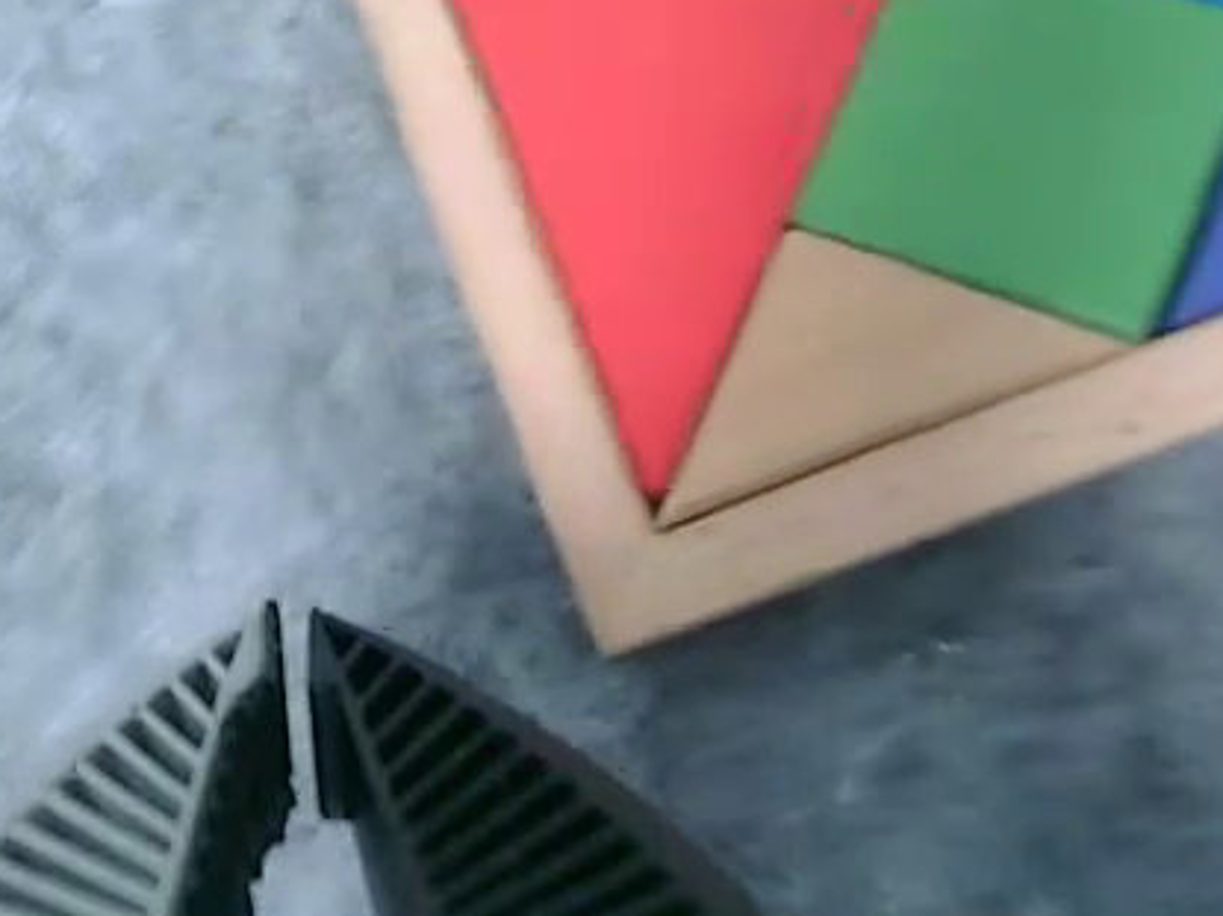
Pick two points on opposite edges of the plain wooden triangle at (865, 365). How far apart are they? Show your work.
Physical size ≈ 2.1 cm
Edges: (817, 238), (893, 436)
Size in pixels = √((893 − 817)² + (436 − 238)²) = 212 px
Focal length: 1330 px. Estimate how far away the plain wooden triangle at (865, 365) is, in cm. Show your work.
Depth = focal length × physical size / size in pixels = 1330 × 2.1 / 212 = 13.2 cm
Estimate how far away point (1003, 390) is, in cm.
12.6
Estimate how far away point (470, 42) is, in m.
0.146
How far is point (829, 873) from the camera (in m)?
0.129
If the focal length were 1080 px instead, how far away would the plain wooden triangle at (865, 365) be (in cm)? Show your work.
Depth = focal length × physical size / size in pixels = 1080 × 2.1 / 212 = 10.7 cm
